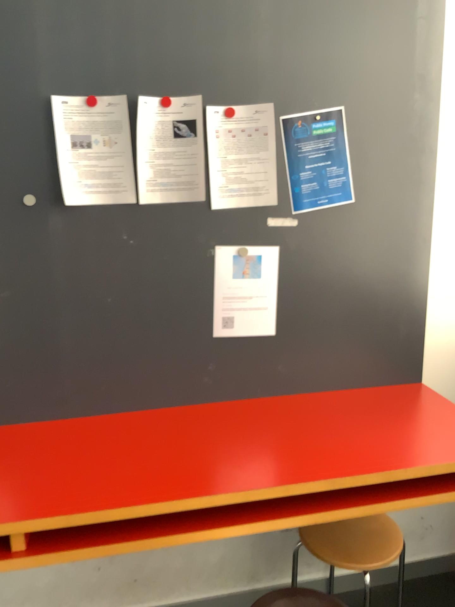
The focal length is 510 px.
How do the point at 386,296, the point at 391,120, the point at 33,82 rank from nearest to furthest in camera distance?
1. the point at 33,82
2. the point at 391,120
3. the point at 386,296

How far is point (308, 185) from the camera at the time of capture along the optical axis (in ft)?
5.36

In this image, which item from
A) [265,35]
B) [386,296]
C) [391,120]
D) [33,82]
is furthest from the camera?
[386,296]

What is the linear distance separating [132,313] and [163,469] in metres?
0.49

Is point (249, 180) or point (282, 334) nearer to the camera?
point (249, 180)

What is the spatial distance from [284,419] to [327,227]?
0.63 m

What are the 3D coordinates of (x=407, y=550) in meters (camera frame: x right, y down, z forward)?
(0.74, 1.03, 2.09)

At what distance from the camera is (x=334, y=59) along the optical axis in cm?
157

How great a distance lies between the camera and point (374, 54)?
5.22 ft

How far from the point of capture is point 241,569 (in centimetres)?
192

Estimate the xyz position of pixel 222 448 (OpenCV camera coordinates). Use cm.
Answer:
(-1, 42, 141)

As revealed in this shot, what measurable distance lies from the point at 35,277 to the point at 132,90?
24.0 inches

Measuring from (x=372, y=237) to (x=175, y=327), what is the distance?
718 millimetres

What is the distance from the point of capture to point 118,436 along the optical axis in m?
1.49

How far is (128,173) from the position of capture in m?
1.50

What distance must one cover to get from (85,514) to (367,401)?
96cm

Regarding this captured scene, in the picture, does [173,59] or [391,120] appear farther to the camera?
[391,120]

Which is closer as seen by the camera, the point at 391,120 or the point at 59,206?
the point at 59,206

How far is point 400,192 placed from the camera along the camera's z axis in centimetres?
169

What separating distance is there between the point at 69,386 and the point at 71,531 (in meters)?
0.47

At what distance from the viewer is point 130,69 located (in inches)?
56.8

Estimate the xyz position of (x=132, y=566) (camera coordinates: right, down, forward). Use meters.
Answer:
(-0.34, 0.98, 1.85)

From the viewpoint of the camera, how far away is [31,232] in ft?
4.86
